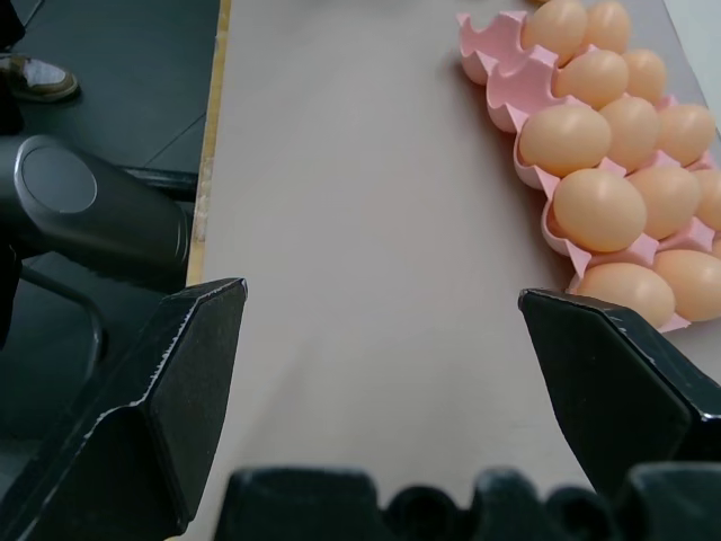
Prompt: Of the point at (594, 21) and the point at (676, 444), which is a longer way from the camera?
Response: the point at (594, 21)

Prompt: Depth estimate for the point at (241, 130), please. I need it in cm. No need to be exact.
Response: roughly 26 cm

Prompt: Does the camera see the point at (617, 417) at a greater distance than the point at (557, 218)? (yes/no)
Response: no

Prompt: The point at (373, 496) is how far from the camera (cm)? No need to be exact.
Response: roughly 5 cm

